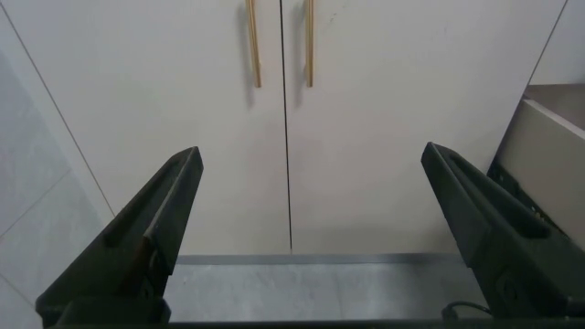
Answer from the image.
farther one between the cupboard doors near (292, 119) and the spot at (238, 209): the spot at (238, 209)
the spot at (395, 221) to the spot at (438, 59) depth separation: 21.3 cm
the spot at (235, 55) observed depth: 45.3 cm
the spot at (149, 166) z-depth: 58.0 cm
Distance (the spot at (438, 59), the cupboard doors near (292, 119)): 24.7 cm
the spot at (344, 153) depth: 55.9 cm
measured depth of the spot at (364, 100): 49.6 cm
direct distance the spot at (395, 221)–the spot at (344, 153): 22.6 cm
